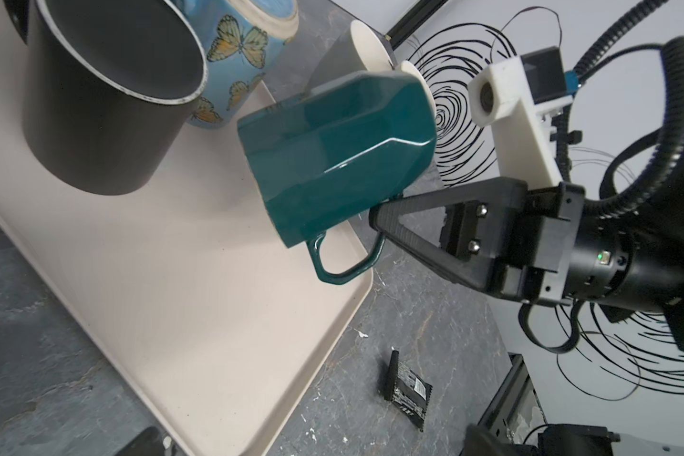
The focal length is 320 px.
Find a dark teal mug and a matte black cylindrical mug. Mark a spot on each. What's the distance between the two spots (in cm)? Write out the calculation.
Dark teal mug: pixel (339, 146), depth ≈ 17.5 cm
Matte black cylindrical mug: pixel (117, 68), depth ≈ 15.3 cm
Difference in the image plane ≈ 11.2 cm
Depth difference = 17.5 - 15.3 = 2.2 cm
Total distance = √(difference in the image plane² + depth difference²) = √(11.2² + 2.2²) = 11.4 cm
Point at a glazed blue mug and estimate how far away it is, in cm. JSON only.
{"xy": [238, 3], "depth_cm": 20.7}
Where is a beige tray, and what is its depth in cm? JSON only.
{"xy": [206, 309], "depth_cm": 24.8}
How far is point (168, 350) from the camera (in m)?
0.22
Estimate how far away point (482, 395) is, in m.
0.51
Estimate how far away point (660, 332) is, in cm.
53.4
